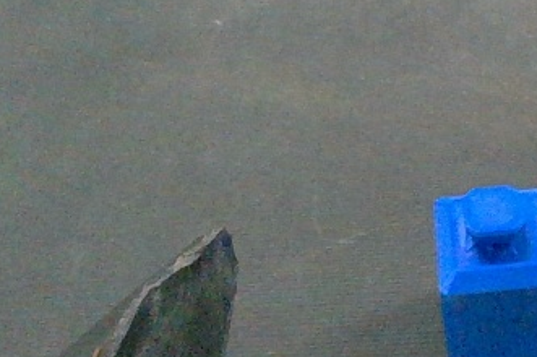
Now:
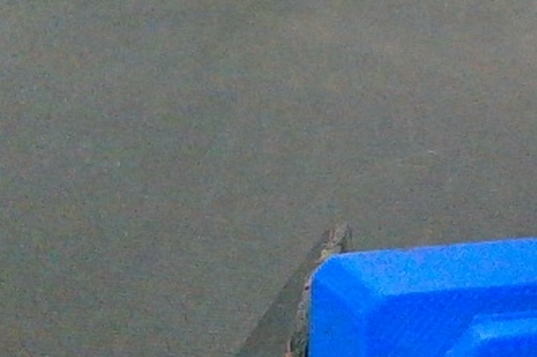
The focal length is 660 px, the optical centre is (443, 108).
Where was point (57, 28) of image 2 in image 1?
out of view
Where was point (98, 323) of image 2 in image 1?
out of view
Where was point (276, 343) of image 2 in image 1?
on the gripper
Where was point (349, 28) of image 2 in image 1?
[237, 69]
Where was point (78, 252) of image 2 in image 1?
out of view
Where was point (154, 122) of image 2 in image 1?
out of view
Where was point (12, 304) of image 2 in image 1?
out of view
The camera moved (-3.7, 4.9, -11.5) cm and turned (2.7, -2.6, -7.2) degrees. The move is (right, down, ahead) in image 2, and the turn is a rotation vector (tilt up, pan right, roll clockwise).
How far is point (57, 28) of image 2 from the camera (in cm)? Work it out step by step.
Same point in image 1: out of view, so can't triangulate
Depth by eye: about 59.1 cm
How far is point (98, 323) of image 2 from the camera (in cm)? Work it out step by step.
Same point in image 1: out of view, so can't triangulate
Depth by eye: about 35.4 cm
